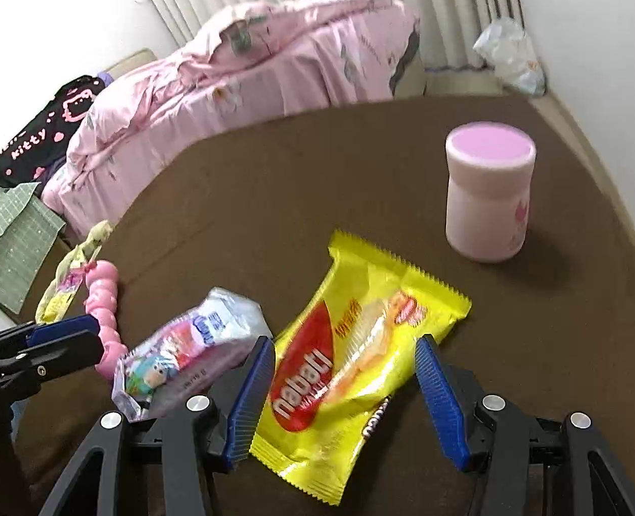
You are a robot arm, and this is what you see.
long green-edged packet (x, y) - Not in the image.
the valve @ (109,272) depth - Not in the image.
point (564,398) distance to camera - 9.8 centimeters.
pixel of the yellow Nabati wrapper - (358,370)
depth to the pink lidded jar - 13.8 centimeters.
